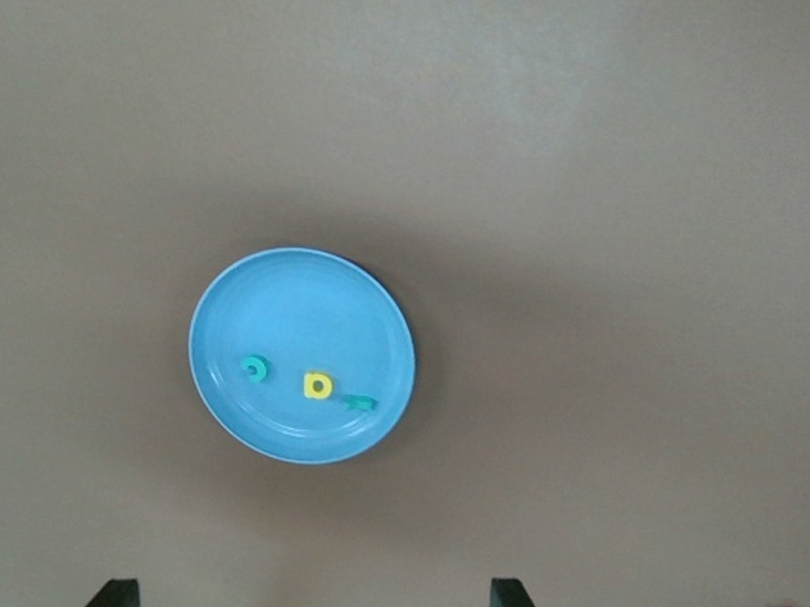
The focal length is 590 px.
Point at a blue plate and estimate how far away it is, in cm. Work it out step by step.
Pixel: (291, 314)
Opposite edges: (220, 274), (382, 436)
Size in the image = √((382 - 220)² + (436 - 274)²) = 229 px
Actual size ≈ 19.8 cm
Depth = focal length × actual size / size in the image = 590 × 19.8 / 229 = 51.0 cm
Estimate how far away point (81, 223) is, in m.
0.518
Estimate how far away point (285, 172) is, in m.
0.478
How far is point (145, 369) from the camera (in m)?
0.563
